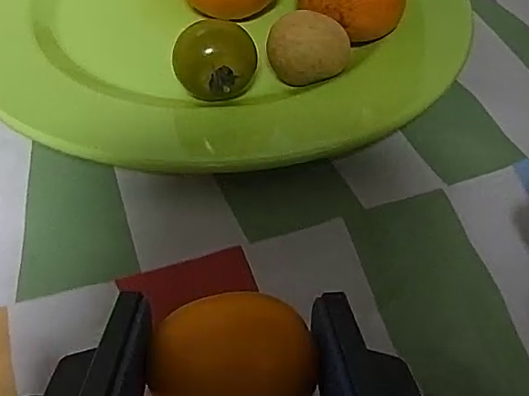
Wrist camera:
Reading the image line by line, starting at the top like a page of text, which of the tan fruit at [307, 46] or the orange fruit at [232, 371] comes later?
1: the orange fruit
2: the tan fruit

1

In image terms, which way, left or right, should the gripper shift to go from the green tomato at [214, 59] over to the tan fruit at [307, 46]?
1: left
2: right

2

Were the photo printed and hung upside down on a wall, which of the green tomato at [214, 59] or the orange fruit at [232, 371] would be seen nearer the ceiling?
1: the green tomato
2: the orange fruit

2

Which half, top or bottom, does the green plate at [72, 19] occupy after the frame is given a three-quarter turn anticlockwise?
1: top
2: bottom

1

